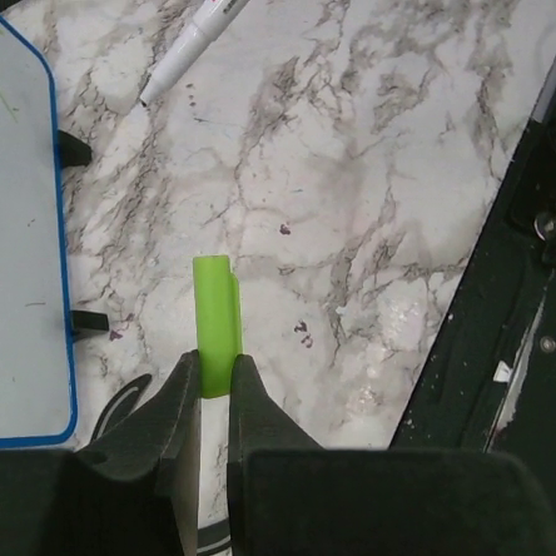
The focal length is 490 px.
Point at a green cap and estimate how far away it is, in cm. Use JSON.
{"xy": [217, 294], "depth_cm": 14.2}
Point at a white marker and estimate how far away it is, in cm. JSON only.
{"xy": [205, 31], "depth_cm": 15.1}
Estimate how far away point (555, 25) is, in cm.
46.3
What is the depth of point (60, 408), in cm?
30.7
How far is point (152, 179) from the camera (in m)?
0.39
